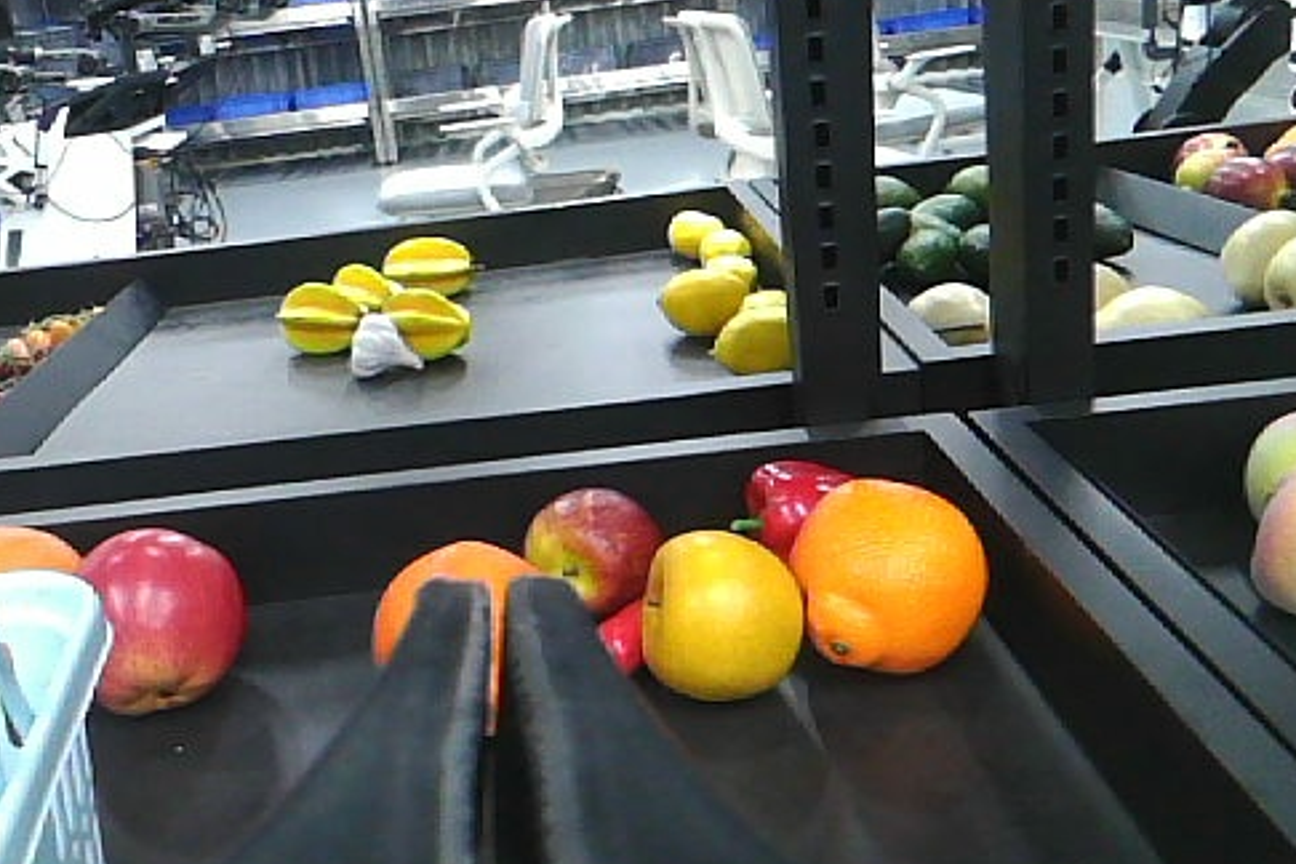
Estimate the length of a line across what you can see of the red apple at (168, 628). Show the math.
Actual size ≈ 9.3 cm
Edges: (156, 529), (178, 704)
Apparent size = √((178 - 156)² + (704 - 529)²) = 176 px
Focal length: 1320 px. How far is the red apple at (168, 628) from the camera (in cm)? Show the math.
Depth = focal length × actual size / apparent size = 1320 × 9.3 / 176 = 69.8 cm
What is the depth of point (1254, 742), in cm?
48.4
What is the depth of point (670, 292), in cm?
123.1
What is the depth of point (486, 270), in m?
1.60
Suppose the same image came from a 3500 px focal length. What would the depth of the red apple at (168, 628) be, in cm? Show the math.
Depth = focal length × actual size / apparent size = 3500 × 9.3 / 176 = 184.9 cm
